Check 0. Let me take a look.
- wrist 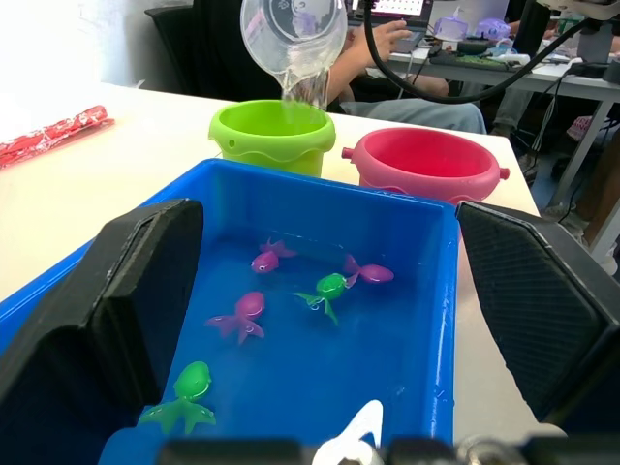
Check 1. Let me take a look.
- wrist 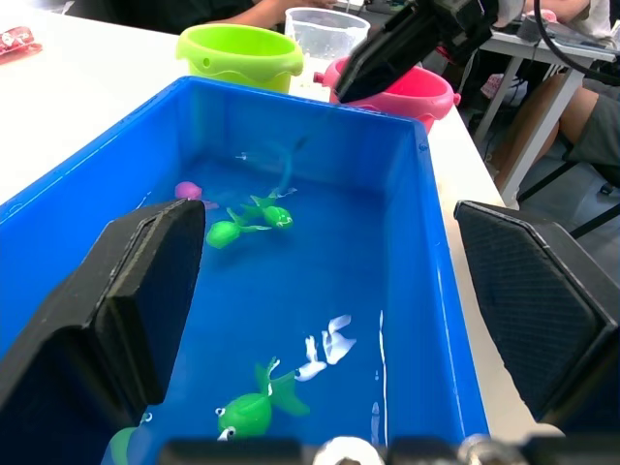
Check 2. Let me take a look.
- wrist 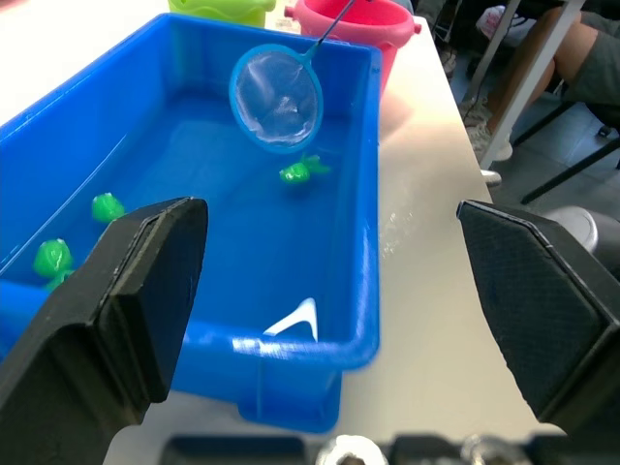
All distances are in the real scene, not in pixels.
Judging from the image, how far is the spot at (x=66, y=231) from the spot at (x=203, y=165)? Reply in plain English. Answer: The distance is about 4.1 in.
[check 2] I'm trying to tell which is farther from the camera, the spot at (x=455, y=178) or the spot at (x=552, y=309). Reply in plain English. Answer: It's the spot at (x=455, y=178).
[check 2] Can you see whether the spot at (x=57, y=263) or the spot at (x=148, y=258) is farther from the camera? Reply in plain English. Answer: It's the spot at (x=57, y=263).
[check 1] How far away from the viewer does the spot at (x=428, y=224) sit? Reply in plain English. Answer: Close to 7.5 in.
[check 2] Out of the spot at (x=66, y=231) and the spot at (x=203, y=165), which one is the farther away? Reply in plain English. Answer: That's the spot at (x=203, y=165).
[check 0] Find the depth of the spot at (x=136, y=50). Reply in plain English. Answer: Maybe 36.5 in.
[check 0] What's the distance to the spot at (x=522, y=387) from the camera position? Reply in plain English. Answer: It's roughly 2.8 in from the lens.
